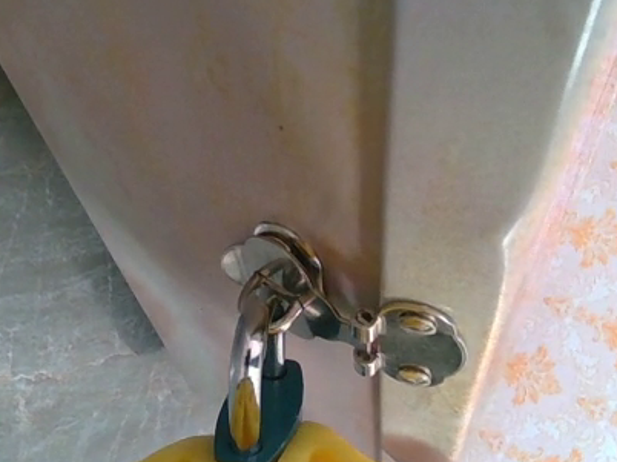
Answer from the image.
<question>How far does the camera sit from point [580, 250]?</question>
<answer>~0.600 m</answer>
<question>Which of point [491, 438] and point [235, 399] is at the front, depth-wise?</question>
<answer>point [235, 399]</answer>
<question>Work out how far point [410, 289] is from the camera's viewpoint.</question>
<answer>~0.076 m</answer>
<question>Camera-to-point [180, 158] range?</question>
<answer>~0.083 m</answer>
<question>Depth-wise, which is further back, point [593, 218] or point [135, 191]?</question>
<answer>point [593, 218]</answer>
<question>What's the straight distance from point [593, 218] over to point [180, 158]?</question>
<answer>~0.591 m</answer>
